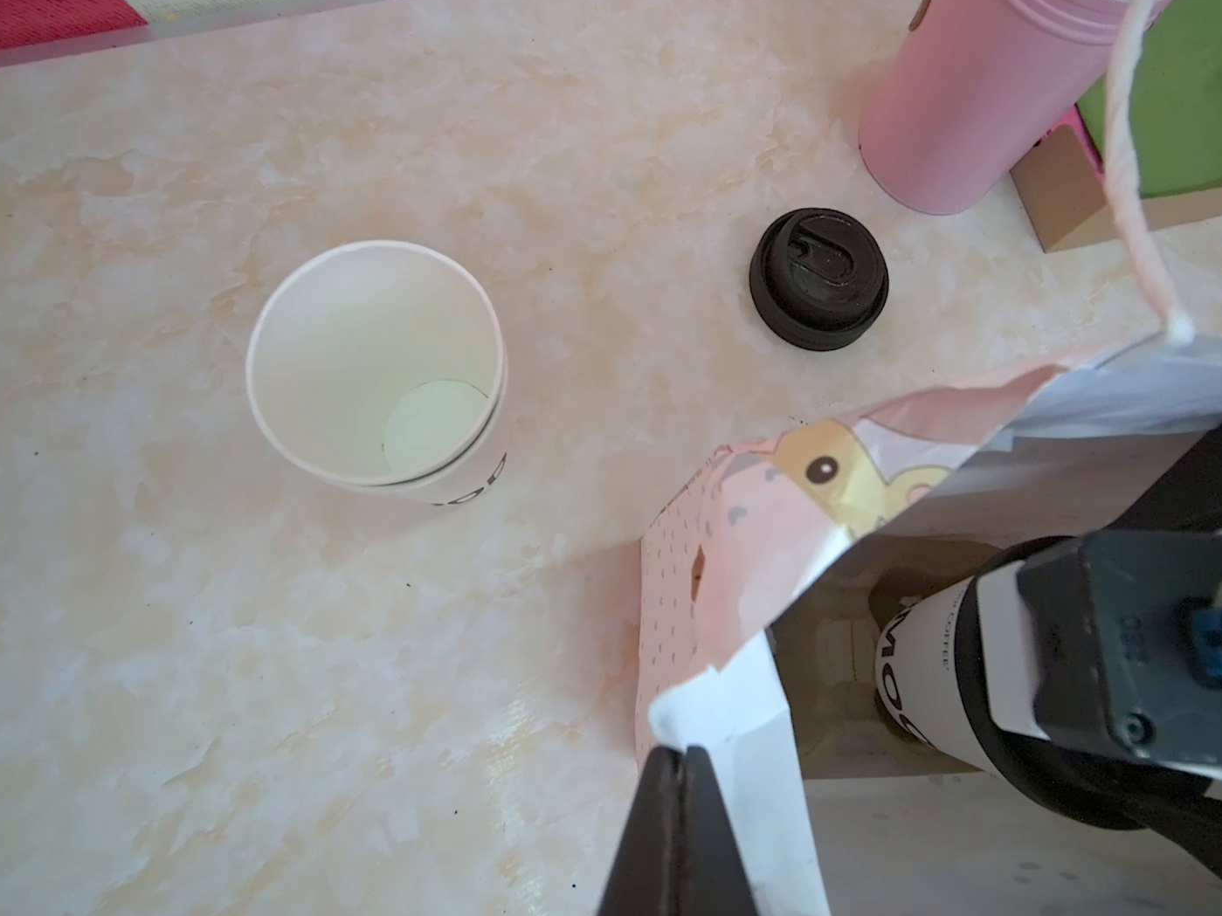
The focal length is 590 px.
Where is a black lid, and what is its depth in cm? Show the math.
Location: (820, 269)
Edge pixels: (762, 236), (873, 320)
Apparent span = sqrt((873 - 762)^2 + (320 - 236)^2) = 139 px
Physical span: about 8.5 cm
Depth = focal length * physical span / apparent span = 590 * 8.5 / 139 = 36.1 cm
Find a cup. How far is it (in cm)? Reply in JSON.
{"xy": [377, 360], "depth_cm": 27.7}
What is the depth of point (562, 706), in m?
0.309
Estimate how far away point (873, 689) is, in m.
0.313
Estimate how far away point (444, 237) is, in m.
0.364
